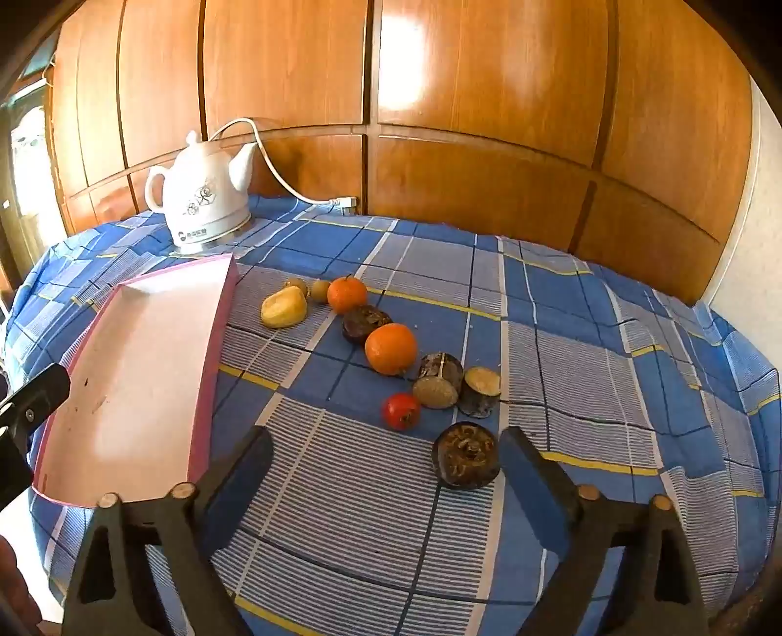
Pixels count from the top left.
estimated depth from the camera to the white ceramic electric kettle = 0.342 m.
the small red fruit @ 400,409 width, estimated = 0.026 m.
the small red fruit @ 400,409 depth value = 0.197 m.
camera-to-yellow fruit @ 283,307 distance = 0.266 m.
